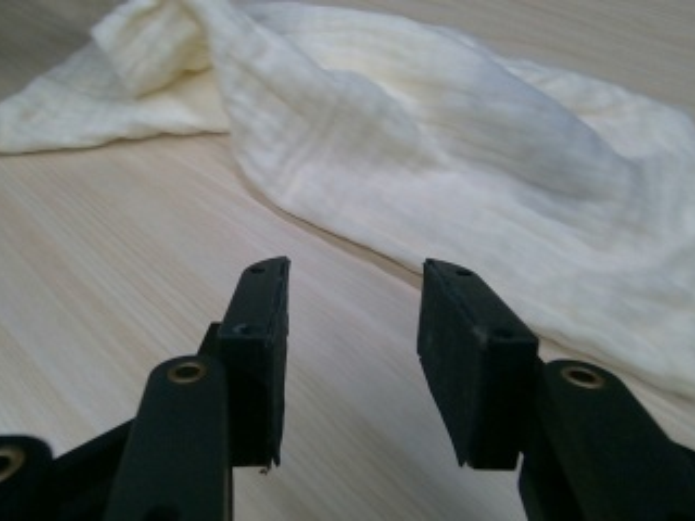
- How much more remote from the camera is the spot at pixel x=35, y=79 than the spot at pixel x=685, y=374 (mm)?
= 73
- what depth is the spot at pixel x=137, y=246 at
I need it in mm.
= 174
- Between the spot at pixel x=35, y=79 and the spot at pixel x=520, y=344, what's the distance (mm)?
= 264
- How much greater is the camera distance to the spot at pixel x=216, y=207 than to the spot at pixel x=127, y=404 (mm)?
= 44
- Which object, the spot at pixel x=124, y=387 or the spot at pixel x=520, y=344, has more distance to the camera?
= spot at pixel x=124, y=387
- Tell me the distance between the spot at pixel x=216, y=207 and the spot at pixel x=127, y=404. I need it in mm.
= 81
